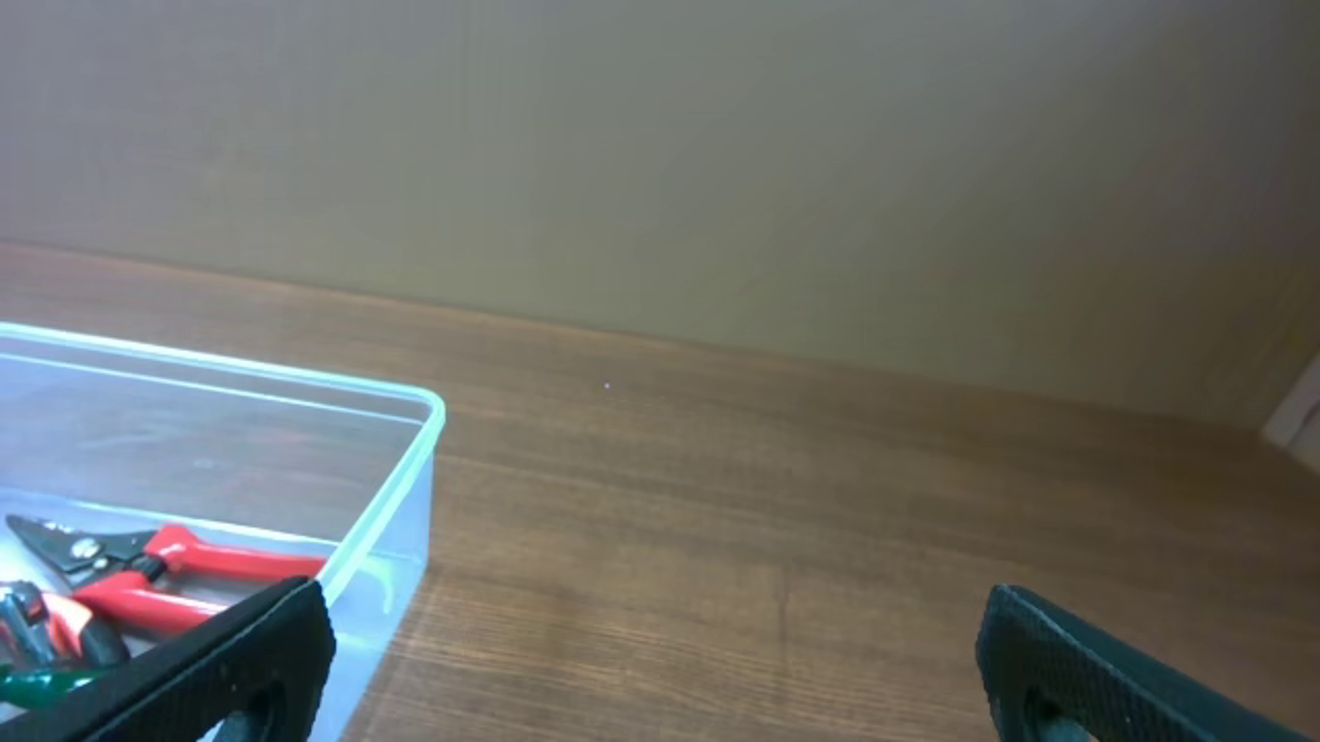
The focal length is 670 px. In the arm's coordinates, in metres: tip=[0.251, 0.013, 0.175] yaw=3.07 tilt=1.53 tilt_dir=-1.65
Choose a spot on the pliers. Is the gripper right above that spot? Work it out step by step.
Pliers: at (112, 565)
Spot straight below the gripper: below the picture
Offset right in the picture ≈ -0.231 m
Offset up in the picture ≈ 0.162 m
Picture right, in the arm's axes = (cos(yaw), sin(yaw)) = (cos(3.07), sin(3.07)) = (-0.997, 0.072)
Picture up, in the arm's axes = (-sin(yaw), cos(yaw)) = (-0.072, -0.997)
Move = offset right · picture right + offset up · picture up = -0.231 · (-0.997, 0.072) + 0.162 · (-0.072, -0.997) = (0.219, -0.178) m
New position = tip + move = (0.251, 0.013) + (0.219, -0.178) = (0.470, -0.165) m
Distance to move = √(0.219² + (-0.178)²) = 0.282 m
Lined up (within 0.02 m)? 0.282 ≥ 0.02, so no
